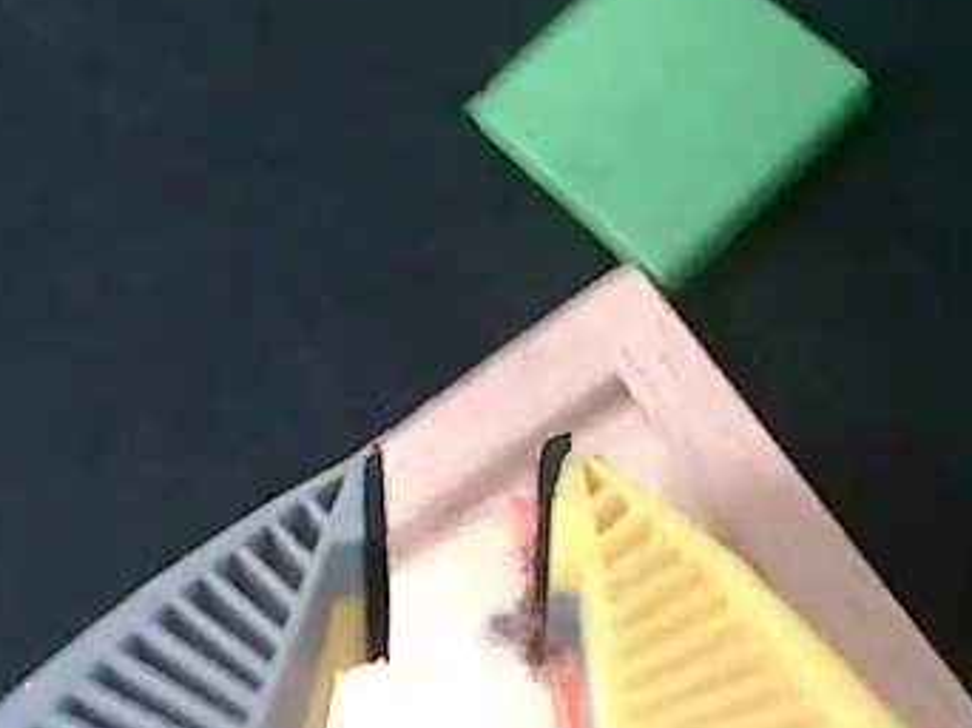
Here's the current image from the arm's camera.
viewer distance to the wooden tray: 14.8 cm
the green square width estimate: 3.6 cm
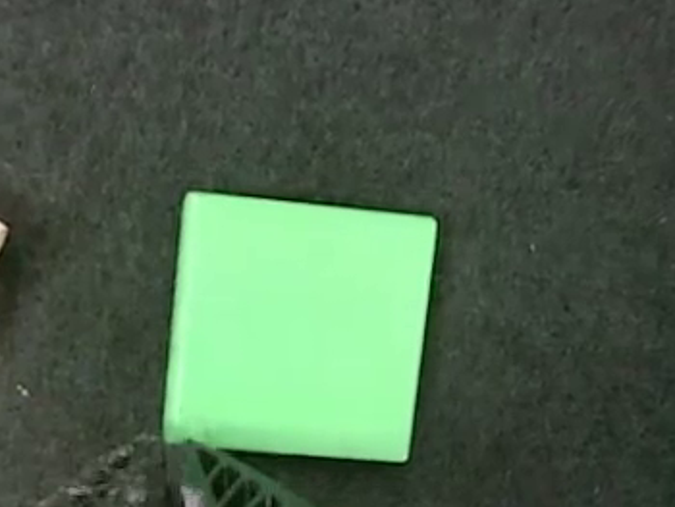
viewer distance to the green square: 12.6 cm
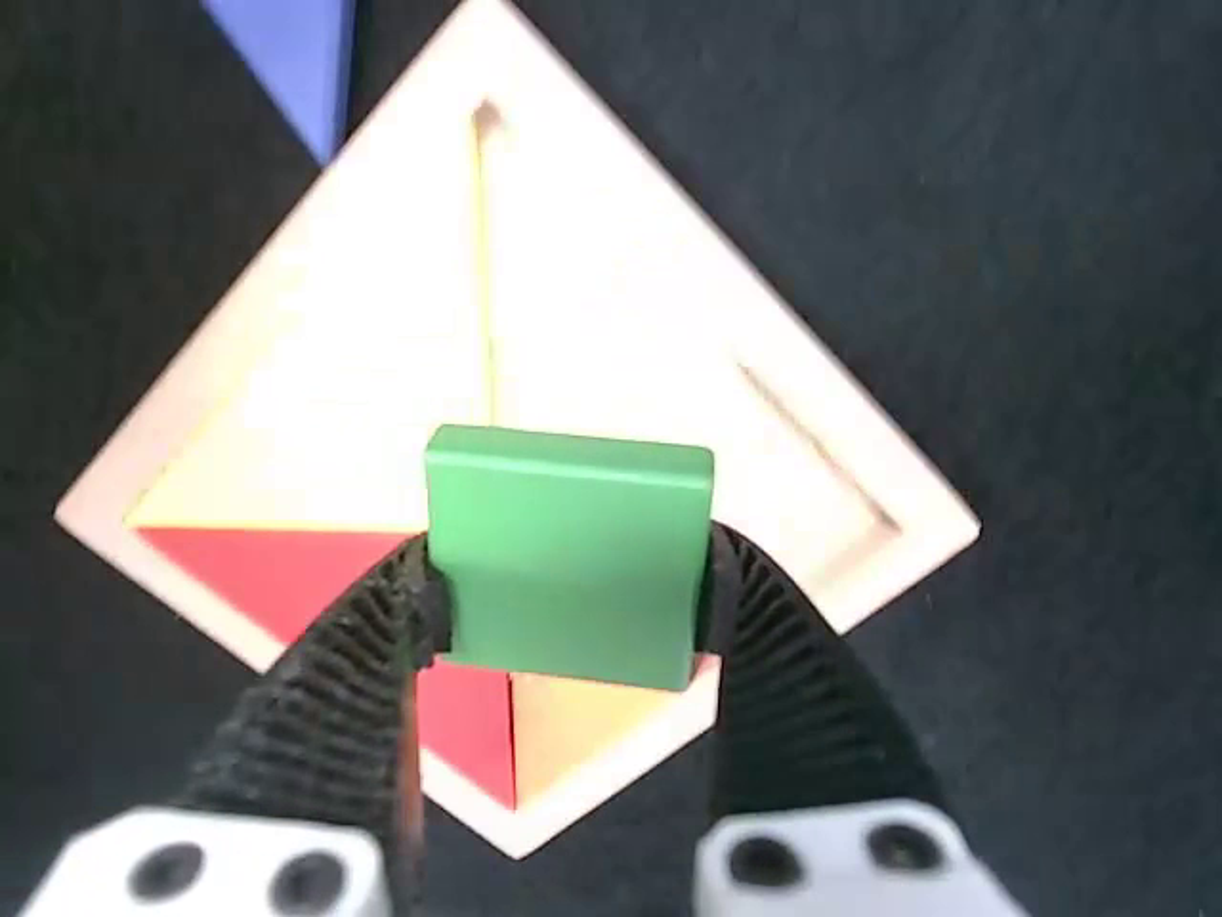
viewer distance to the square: 11.7 cm
